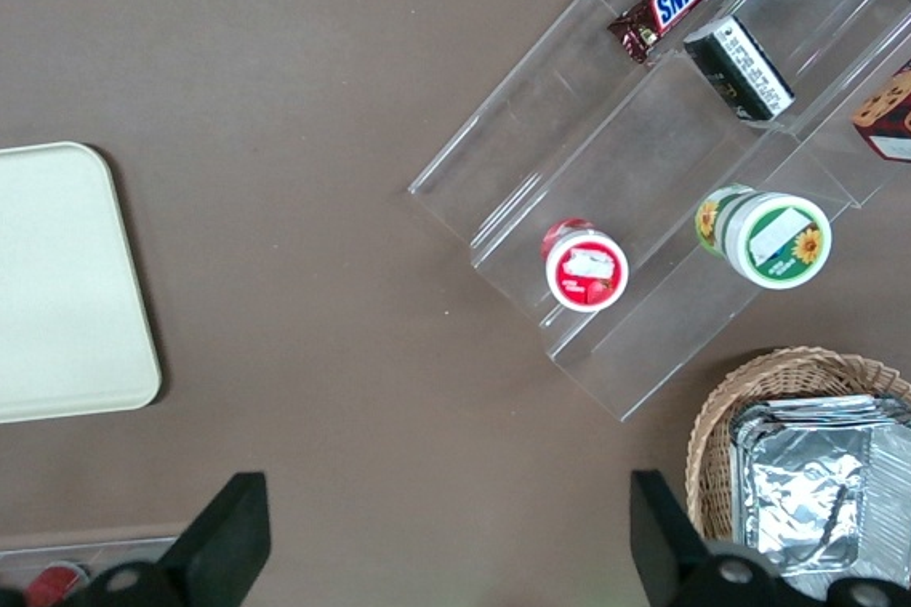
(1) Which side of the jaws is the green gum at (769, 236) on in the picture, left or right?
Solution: right
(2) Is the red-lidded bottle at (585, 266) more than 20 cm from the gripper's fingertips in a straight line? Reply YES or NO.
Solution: YES
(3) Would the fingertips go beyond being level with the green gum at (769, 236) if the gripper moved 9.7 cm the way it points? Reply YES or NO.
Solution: NO
